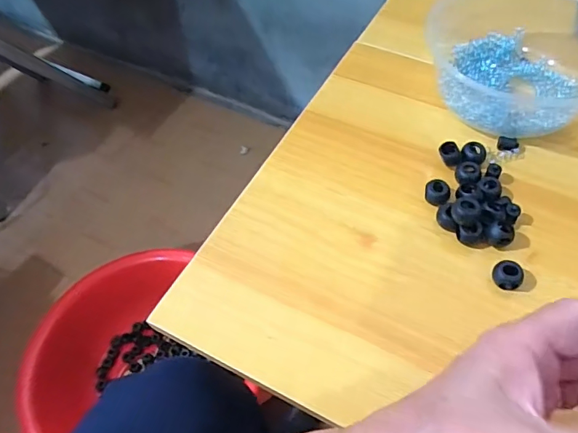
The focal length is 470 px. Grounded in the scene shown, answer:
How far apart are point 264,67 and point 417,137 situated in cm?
67.1

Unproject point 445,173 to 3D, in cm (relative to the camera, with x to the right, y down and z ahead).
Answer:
(11.2, -3.1, 32.5)

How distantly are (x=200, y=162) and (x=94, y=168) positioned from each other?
21.9 cm

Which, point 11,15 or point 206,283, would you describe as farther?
point 11,15

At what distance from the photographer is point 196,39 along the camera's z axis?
1001 mm

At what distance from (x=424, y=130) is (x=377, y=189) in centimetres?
6.7

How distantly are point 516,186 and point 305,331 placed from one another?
17.8 centimetres

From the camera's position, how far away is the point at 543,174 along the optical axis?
318 mm

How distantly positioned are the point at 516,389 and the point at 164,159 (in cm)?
91.3

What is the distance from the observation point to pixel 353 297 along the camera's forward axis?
283 mm

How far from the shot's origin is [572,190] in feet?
1.01

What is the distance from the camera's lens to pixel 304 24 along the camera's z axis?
832 millimetres

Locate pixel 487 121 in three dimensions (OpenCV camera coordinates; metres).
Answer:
(0.142, -0.068, 0.324)

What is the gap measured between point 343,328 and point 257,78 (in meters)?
0.81

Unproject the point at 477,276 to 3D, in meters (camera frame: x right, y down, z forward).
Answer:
(0.117, 0.037, 0.282)

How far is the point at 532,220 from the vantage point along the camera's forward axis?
0.30 m

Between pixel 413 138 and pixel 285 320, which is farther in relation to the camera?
pixel 413 138

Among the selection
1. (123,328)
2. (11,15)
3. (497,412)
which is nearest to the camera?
(497,412)

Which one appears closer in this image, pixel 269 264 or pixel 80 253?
pixel 269 264

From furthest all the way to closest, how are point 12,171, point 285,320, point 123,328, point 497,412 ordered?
point 12,171 → point 123,328 → point 285,320 → point 497,412

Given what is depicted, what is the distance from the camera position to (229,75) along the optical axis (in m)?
1.02

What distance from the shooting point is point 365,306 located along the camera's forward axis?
0.28 metres

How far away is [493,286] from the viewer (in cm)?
27.5
